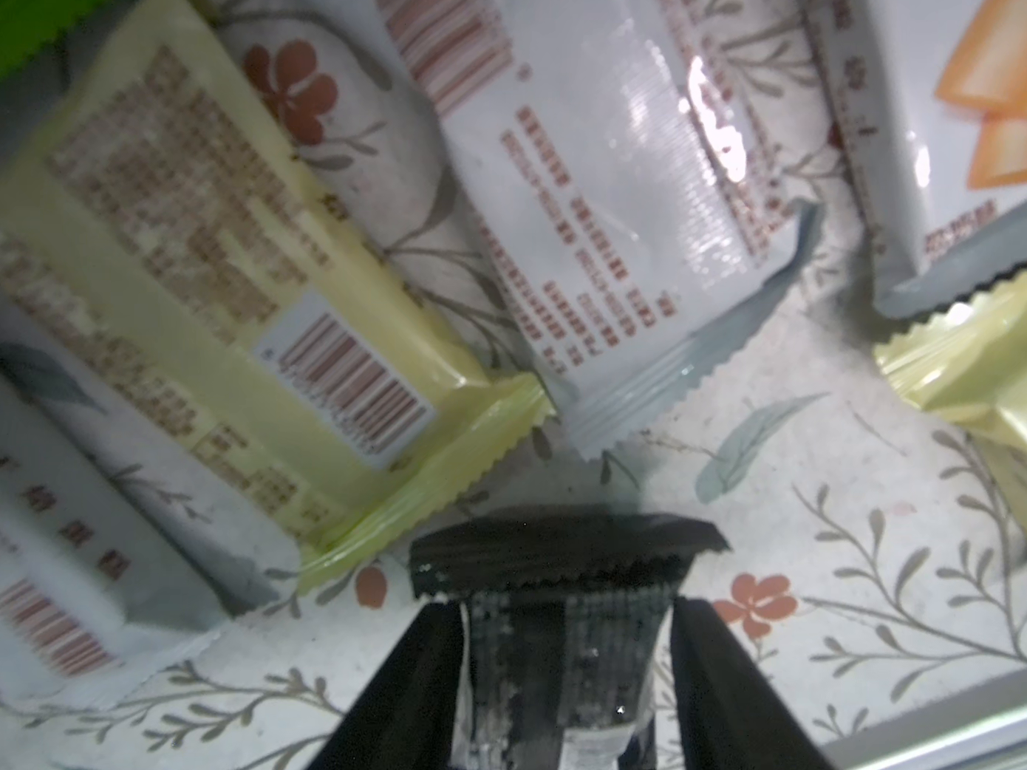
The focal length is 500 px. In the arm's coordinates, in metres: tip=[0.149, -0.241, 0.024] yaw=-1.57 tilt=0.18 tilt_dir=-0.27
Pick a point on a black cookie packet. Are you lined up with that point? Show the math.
Black cookie packet: at (564, 669)
Where the gripper would land: (559, 626)
Offset right in the image ≈ 0.000 m
Offset up in the image ≈ -0.001 m
Image right, in the arm's axes = (cos(yaw), sin(yaw)) = (cos(-1.57), sin(-1.57)) = (0.001, -1.000)
Image up, in the arm's axes = (-sin(yaw), cos(yaw)) = (1.000, 0.001)
Move = offset right · image right + offset up · image up = 0.000 · (0.001, -1.000) + (-0.001) · (1.000, 0.001) = (-0.001, 0.000) m
Target = tip + move = (0.149, -0.241) + (-0.001, 0.000) = (0.148, -0.241) m
Distance to move = √((-0.001)² + 0.000²) = 0.001 m
Lined up (within 0.02 m)? 0.001 < 0.02, so yes
